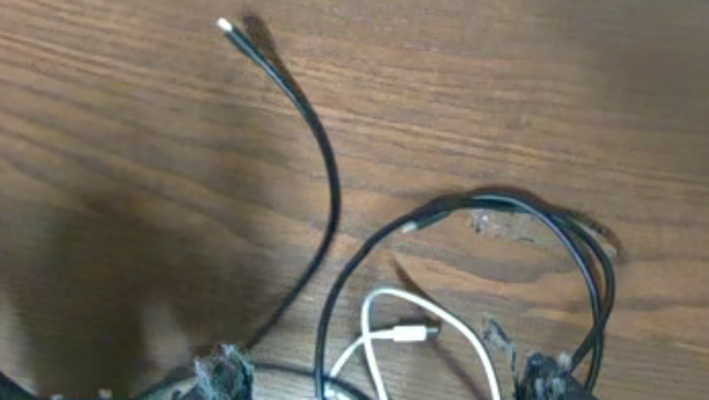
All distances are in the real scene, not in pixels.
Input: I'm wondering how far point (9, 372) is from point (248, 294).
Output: 14.0 cm
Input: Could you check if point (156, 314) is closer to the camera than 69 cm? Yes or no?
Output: Yes
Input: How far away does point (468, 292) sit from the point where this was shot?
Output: 36.2 cm
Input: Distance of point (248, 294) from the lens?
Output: 36.9 cm
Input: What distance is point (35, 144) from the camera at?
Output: 38.8 cm
